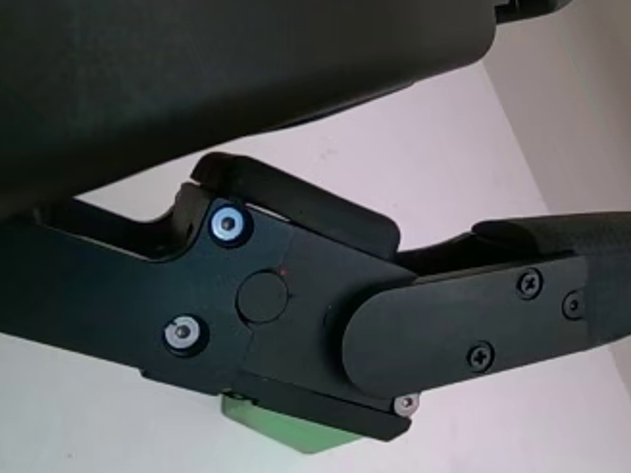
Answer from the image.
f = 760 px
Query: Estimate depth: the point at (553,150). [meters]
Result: 0.595
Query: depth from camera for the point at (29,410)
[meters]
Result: 0.210
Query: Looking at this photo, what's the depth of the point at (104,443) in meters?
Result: 0.222
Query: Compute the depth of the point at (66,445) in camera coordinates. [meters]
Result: 0.214
